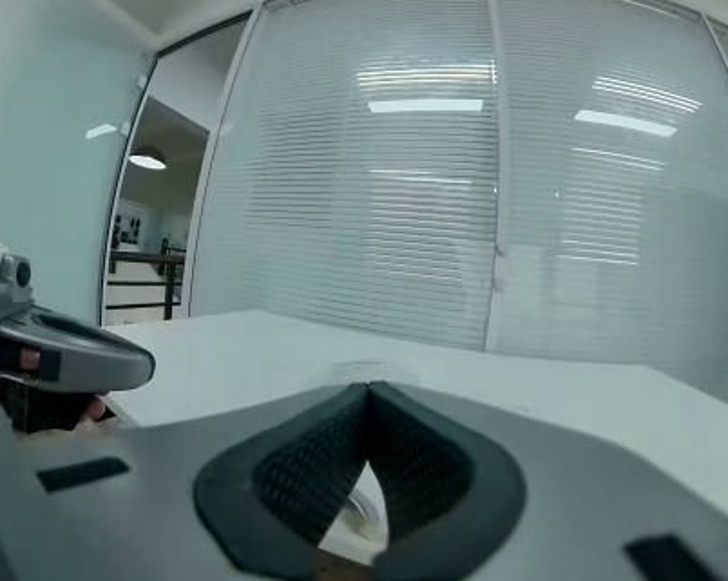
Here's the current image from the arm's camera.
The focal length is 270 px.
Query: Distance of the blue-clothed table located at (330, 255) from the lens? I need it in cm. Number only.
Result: No blue-clothed table visible.
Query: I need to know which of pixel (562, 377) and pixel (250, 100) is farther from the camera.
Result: pixel (250, 100)
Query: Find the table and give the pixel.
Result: (596, 420)
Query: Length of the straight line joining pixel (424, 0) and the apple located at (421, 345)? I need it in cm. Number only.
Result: Not found.
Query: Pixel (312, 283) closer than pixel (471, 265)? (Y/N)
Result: N.
